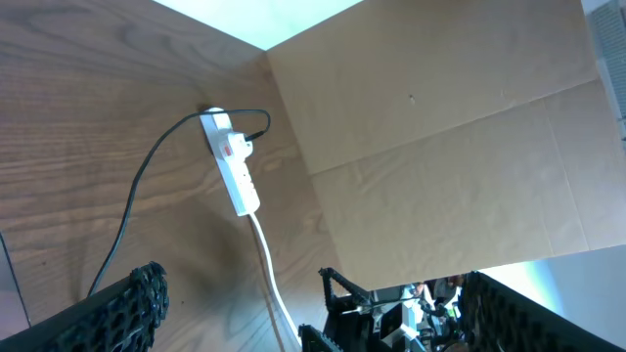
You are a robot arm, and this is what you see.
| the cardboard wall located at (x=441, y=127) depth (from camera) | 85.7 cm |
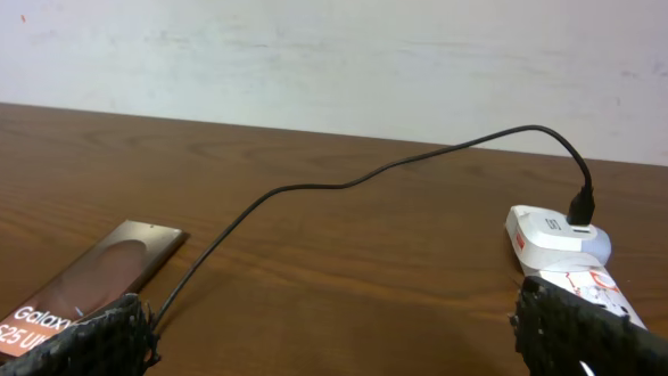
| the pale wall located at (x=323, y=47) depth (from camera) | 54.2 cm |
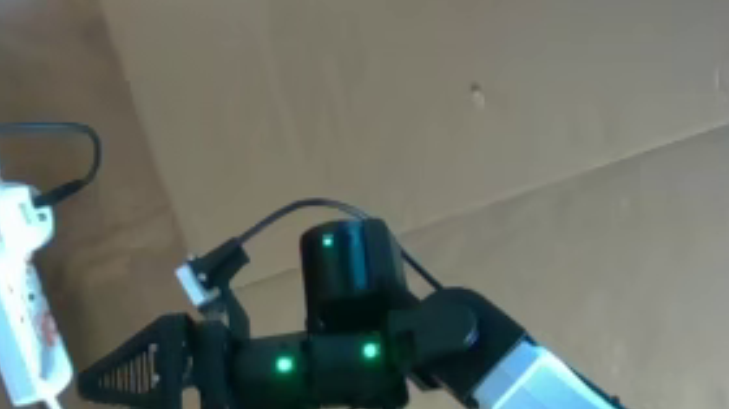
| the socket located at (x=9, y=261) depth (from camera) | 55.5 cm |
